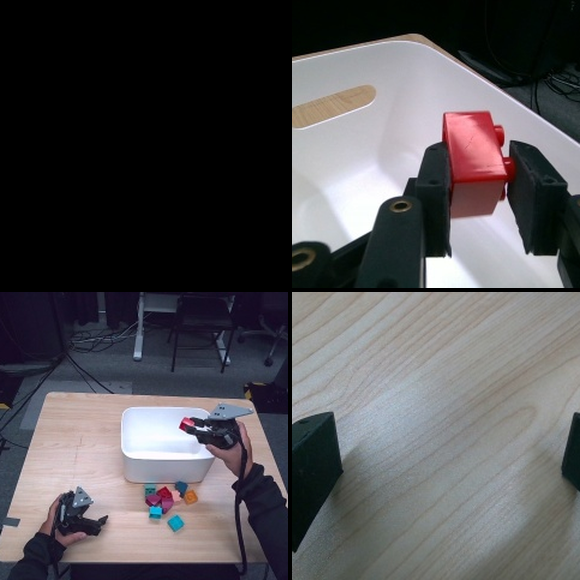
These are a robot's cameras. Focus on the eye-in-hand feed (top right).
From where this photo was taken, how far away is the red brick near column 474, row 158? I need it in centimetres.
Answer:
9.5 cm.
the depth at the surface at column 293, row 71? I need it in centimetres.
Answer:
21.0 cm.
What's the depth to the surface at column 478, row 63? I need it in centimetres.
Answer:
170.1 cm.
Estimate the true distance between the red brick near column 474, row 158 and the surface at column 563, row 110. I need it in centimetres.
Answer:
175.3 cm.
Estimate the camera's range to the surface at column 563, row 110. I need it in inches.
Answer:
64.1 in.
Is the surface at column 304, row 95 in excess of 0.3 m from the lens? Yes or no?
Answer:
No.
